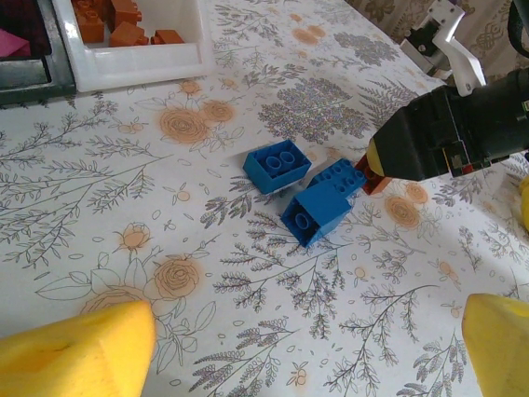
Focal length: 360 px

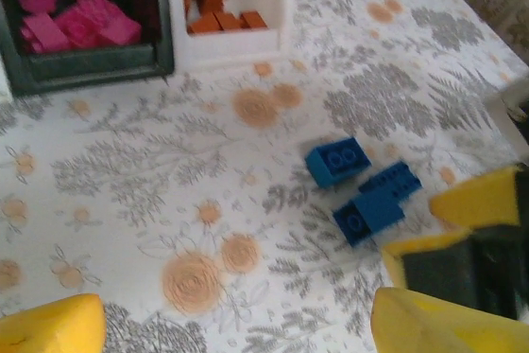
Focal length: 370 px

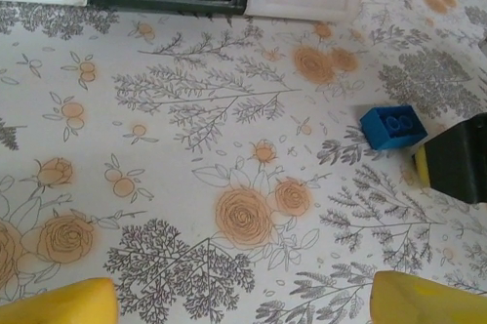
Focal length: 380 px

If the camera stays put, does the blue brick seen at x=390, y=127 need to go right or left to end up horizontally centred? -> left
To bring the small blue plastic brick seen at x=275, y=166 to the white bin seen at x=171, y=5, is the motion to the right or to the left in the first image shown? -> left
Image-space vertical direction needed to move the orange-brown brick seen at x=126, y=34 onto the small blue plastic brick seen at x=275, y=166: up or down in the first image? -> down
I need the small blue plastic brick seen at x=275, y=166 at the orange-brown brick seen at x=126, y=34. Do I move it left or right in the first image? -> left
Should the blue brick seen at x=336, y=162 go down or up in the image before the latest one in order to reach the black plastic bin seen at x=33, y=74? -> up
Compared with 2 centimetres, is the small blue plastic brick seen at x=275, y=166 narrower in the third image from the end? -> no
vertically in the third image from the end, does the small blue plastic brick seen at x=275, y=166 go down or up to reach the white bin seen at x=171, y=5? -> up
